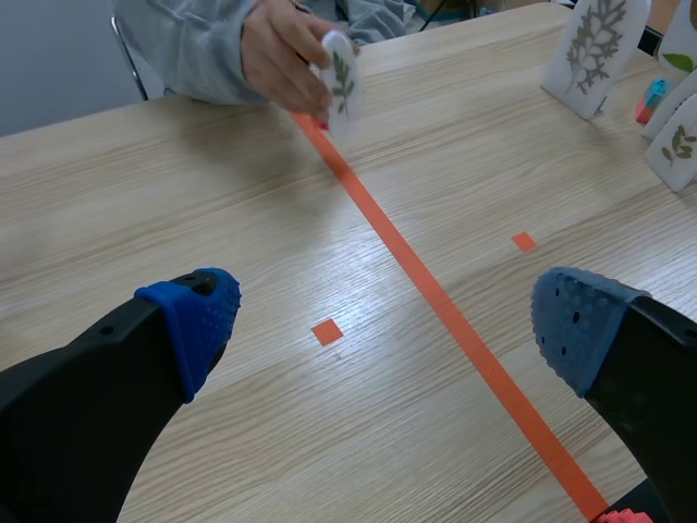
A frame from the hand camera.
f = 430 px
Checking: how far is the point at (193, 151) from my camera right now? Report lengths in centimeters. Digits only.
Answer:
48.0
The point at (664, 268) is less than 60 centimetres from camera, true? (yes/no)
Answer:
Yes
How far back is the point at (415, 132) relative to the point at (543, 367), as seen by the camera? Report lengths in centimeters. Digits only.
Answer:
16.6
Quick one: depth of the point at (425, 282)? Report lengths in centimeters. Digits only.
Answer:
39.1
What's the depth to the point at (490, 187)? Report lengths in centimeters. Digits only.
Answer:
46.5
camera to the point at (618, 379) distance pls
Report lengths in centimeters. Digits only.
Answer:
9.0
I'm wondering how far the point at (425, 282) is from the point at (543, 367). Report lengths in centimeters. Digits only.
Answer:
12.1
